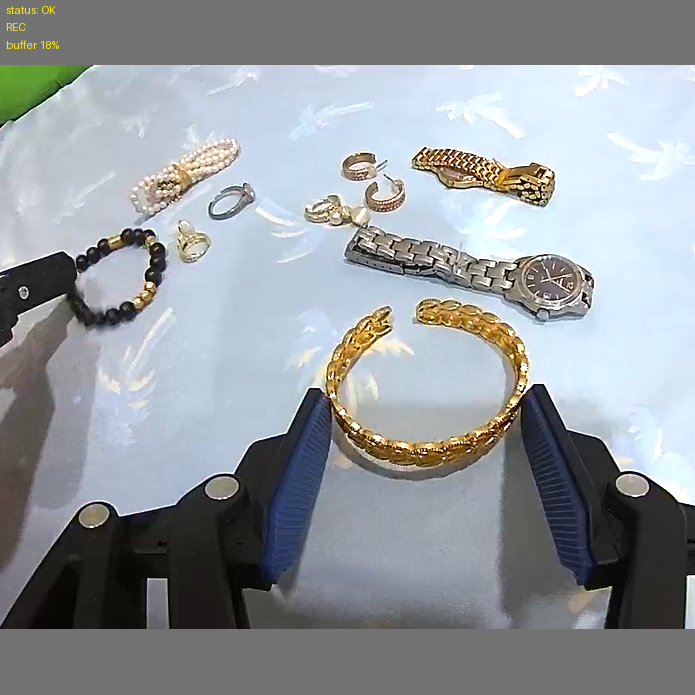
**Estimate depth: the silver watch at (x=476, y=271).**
15.3 centimetres

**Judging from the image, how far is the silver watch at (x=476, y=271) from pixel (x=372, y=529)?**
9.3 centimetres

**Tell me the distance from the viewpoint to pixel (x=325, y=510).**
12.5 centimetres

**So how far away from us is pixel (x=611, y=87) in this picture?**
20.8 centimetres

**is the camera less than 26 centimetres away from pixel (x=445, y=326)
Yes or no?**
yes

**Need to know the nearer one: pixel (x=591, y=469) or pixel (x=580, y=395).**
pixel (x=591, y=469)

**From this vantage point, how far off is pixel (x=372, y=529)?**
11.9 centimetres

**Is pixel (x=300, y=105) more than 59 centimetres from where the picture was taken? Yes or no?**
no

